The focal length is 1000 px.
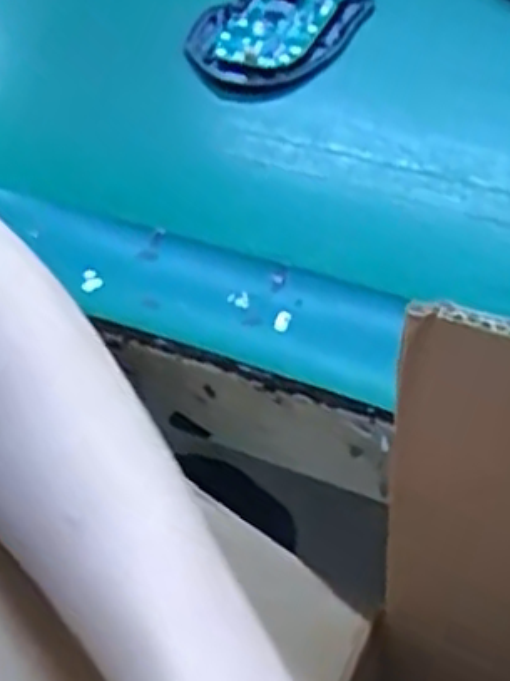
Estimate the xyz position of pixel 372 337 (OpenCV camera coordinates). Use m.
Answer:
(0.038, -0.001, 0.327)

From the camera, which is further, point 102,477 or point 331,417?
point 331,417

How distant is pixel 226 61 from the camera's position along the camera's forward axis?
0.48m

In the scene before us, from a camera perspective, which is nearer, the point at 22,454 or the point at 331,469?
the point at 22,454

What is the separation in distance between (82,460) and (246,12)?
294 millimetres

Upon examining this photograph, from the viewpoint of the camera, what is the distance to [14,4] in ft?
2.57

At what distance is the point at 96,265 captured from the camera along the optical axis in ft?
1.27

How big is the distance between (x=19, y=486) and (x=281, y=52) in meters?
0.27

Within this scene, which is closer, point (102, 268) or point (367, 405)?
point (367, 405)

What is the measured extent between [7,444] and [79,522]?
0.112ft

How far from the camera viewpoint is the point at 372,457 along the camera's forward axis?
34.8 centimetres

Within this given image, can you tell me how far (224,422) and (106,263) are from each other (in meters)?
0.08

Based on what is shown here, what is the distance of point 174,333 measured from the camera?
36.4 cm

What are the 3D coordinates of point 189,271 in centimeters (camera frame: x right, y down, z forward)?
(-2.5, -2.6, 37.9)

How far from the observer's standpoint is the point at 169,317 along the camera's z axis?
36.5 cm

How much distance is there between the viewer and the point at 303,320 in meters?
0.35

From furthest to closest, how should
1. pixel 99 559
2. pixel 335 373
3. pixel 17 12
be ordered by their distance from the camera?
pixel 17 12
pixel 335 373
pixel 99 559

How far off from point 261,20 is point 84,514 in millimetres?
308

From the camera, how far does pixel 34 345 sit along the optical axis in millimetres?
301

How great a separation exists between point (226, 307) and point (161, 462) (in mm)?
82

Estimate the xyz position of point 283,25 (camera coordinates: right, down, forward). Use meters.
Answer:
(0.014, -0.160, 0.499)

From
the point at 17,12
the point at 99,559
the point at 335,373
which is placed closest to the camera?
the point at 99,559

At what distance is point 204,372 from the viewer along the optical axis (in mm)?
360
